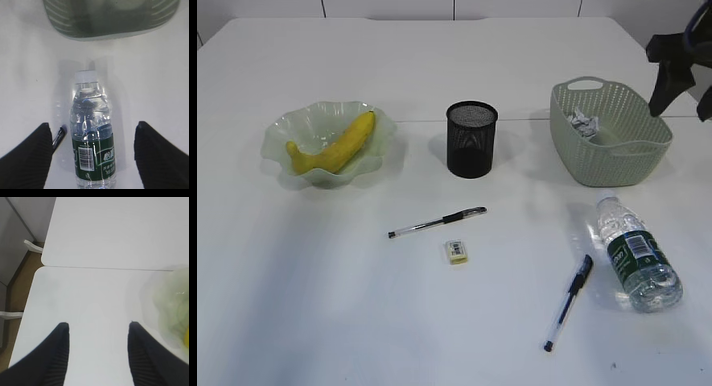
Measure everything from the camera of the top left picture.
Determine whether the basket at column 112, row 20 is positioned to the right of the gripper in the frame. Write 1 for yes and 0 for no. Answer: 1
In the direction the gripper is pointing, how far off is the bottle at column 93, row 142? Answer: 4.2 in.
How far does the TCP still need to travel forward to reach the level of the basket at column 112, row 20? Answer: 8.1 in.
